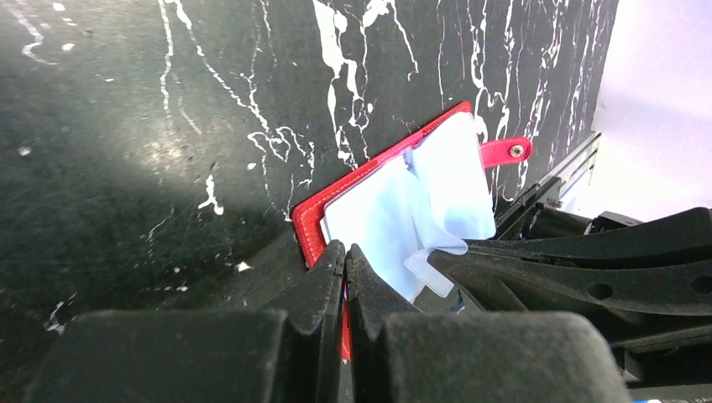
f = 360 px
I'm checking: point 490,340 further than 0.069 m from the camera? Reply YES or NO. NO
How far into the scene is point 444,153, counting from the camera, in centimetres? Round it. 24 cm
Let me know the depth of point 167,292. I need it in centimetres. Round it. 13 cm
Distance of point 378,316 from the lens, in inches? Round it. 3 in
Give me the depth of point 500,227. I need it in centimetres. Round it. 37 cm
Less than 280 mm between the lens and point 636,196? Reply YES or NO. NO
